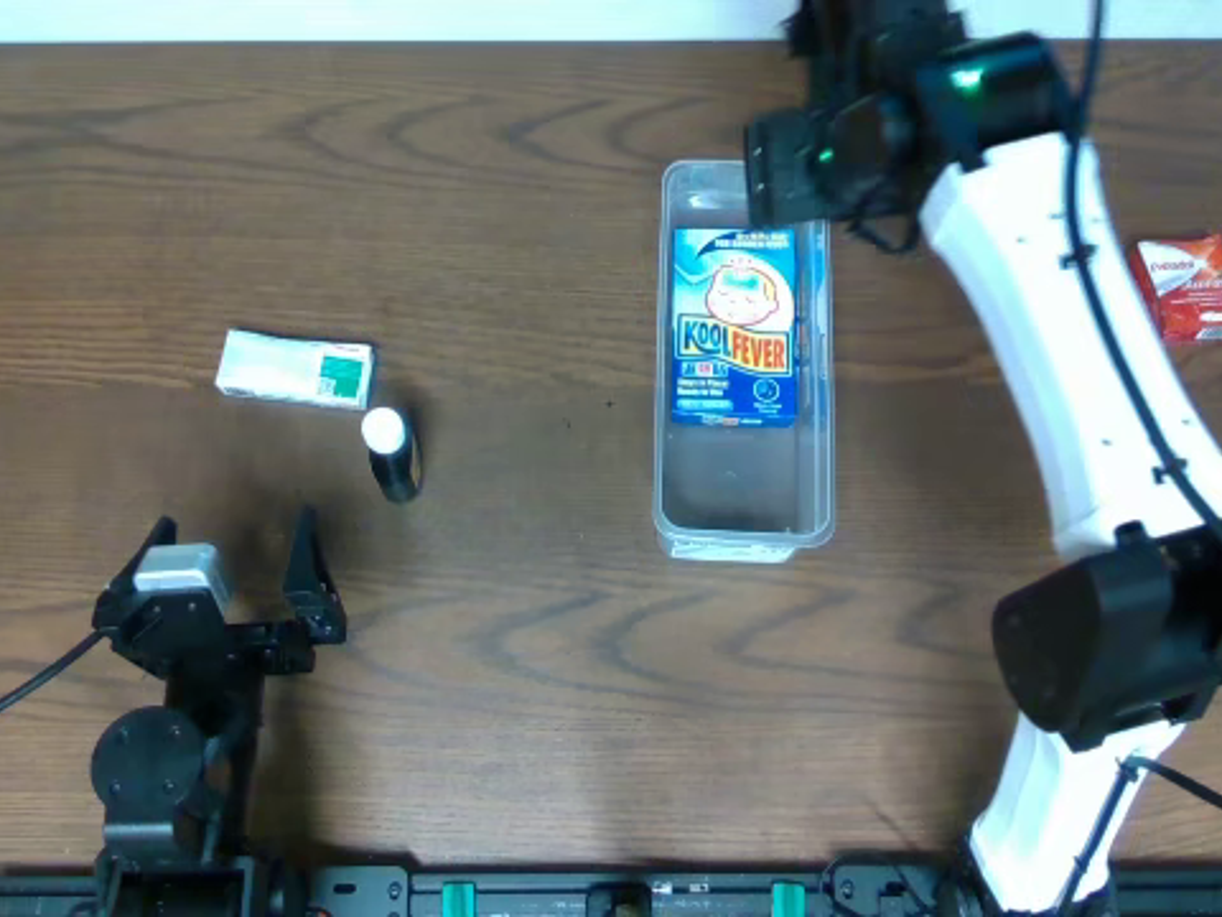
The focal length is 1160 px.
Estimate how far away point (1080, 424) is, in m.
0.47
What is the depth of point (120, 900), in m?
0.63
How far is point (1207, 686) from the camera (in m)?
0.51
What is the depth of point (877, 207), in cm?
70.2
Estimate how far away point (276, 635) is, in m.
0.68
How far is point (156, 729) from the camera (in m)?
0.60
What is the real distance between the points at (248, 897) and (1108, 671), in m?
0.45
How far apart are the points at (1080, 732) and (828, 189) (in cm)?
32.8
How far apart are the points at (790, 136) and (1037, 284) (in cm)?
24.3
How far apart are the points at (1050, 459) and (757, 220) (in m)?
0.28
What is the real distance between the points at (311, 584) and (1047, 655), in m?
0.41
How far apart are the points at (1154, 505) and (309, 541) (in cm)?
47.2
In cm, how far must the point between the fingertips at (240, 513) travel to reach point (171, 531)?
4.8
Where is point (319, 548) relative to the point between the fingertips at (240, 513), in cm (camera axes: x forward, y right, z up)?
-1.0, 5.4, -2.2
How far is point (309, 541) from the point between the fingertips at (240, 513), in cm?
6.4
